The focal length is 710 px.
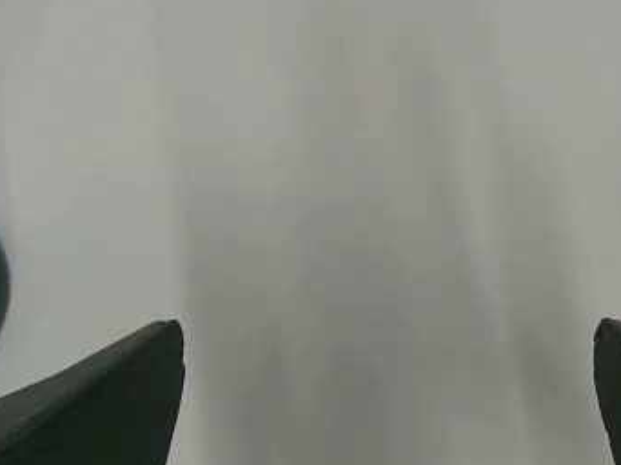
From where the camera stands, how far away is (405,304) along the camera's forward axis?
26.9 cm

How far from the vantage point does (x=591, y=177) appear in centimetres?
25.8

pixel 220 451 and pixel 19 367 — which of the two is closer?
pixel 220 451

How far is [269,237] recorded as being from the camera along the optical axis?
11.73 inches

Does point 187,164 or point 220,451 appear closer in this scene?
point 220,451

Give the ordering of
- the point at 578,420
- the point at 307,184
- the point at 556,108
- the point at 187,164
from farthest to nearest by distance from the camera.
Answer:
the point at 187,164 → the point at 307,184 → the point at 556,108 → the point at 578,420

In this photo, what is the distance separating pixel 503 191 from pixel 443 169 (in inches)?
1.01

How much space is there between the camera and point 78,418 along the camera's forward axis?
0.343 feet

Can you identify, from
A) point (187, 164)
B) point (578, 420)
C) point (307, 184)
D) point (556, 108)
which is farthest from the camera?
point (187, 164)

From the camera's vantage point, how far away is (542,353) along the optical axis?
247 millimetres

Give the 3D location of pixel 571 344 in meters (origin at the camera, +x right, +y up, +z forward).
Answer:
(0.093, -0.040, 0.244)

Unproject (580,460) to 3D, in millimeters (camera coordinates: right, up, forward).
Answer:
(93, -78, 232)

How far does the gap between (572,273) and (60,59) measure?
0.869 feet

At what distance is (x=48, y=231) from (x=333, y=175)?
5.41 inches

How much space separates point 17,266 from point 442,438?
209mm

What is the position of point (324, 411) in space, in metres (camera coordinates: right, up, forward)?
(0.006, -0.068, 0.269)

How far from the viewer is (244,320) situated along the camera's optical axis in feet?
0.956

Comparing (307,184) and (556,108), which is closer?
(556,108)

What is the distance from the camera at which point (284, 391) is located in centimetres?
27.7

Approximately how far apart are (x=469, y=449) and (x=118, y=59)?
0.792 feet

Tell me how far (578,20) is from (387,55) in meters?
0.079

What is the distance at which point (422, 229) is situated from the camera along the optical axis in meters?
0.275

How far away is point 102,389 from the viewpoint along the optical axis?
0.370 ft
